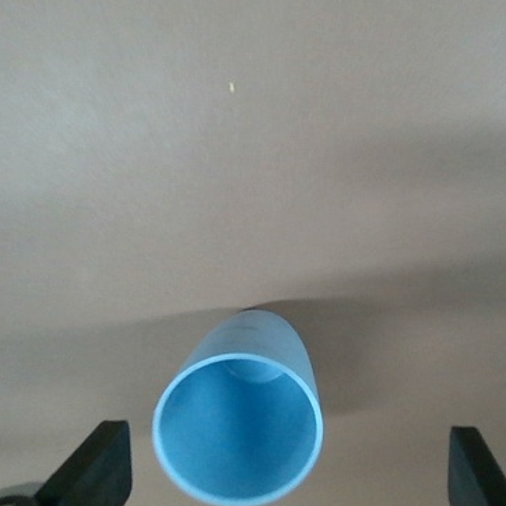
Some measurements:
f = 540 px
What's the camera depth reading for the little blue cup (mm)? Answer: 319 mm
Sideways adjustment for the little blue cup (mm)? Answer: Left by 41 mm
